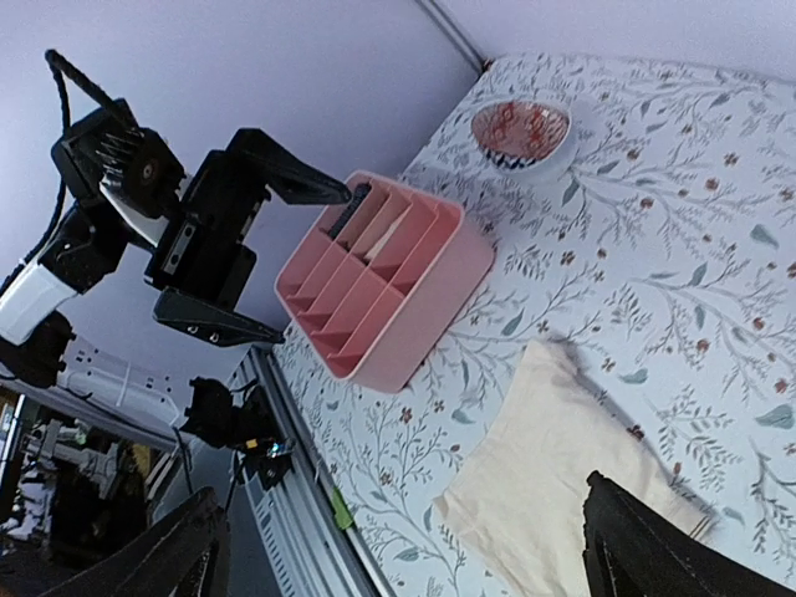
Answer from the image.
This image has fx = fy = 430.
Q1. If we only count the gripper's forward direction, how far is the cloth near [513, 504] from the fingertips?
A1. Roughly 16.2 cm ahead of the tips.

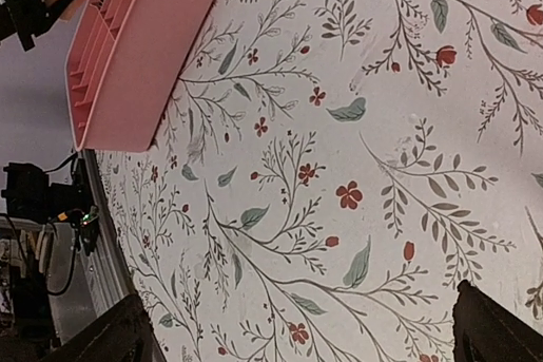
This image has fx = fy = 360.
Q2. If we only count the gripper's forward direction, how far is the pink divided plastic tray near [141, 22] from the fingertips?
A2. Roughly 26.5 cm ahead of the tips.

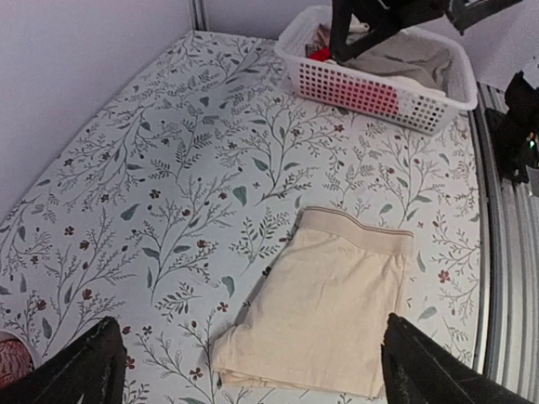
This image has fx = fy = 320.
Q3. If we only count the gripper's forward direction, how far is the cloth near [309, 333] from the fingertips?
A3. Roughly 15.0 cm ahead of the tips.

